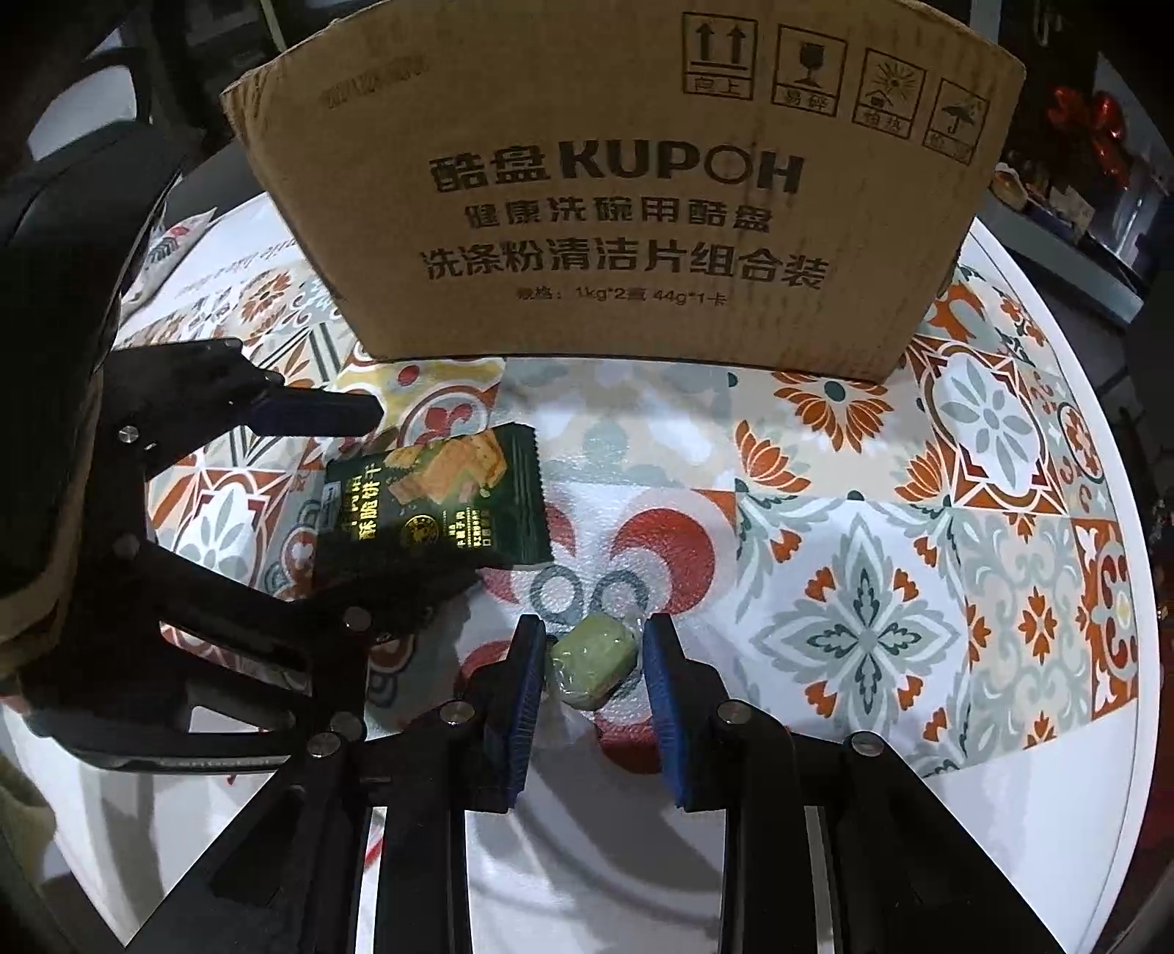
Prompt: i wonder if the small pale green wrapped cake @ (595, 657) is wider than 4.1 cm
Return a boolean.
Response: false

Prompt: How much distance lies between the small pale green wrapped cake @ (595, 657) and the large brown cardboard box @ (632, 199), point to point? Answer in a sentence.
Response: The vector from the small pale green wrapped cake @ (595, 657) to the large brown cardboard box @ (632, 199) has a length of 12.8 cm.

